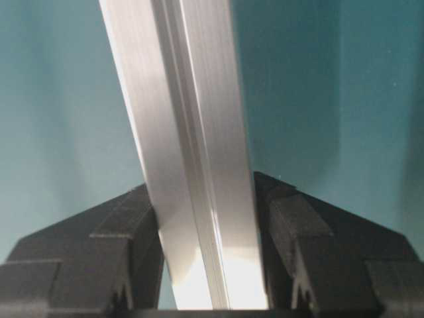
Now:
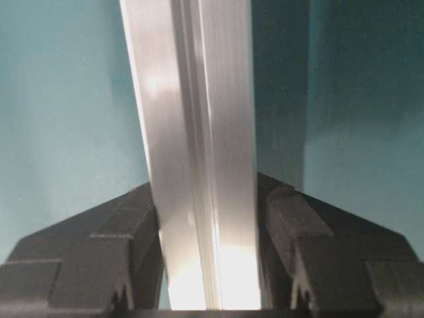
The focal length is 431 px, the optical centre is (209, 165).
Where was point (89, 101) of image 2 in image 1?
[99, 62]
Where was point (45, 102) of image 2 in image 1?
[68, 65]
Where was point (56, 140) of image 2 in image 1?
[76, 94]
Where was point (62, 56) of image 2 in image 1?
[80, 31]
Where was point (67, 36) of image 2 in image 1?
[83, 17]
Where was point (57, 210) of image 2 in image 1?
[76, 149]
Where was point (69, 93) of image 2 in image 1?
[85, 58]
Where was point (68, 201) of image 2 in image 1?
[84, 141]
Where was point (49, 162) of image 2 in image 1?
[71, 111]
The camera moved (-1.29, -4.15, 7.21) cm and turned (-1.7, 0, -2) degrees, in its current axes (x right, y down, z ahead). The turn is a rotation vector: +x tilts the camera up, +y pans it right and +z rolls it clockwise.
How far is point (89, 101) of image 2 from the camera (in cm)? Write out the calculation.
Match in image 1: (99, 62)
Lens distortion: small
Corrected for the turn = (99, 62) rotated by (1.7, 0, 2) degrees = (102, 45)
Disparity in y = 45 - 101 = -56 px
Pixels from centre = 45 - 165 = -120 px
Depth = (focal length * move down - pixels from centre * move ahead) / disparity = (431 * (-4.15) - (-120) * 7.21) / (-56) = (-1788.65 - (-865.2)) / (-56) = -923.45 / (-56) = 16.5 cm
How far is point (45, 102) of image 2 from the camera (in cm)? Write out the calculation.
Match in image 1: (68, 65)
Lens distortion: small
Corrected for the turn = (68, 65) rotated by (1.7, 0, 2) degrees = (71, 47)
Disparity in y = 47 - 102 = -55 px
Pixels from centre = 47 - 165 = -118 px
Depth = (focal length * move down - pixels from centre * move ahead) / disparity = (431 * (-4.15) - (-118) * 7.21) / (-55) = (-1788.65 - (-850.78)) / (-55) = -937.87 / (-55) = 17.1 cm
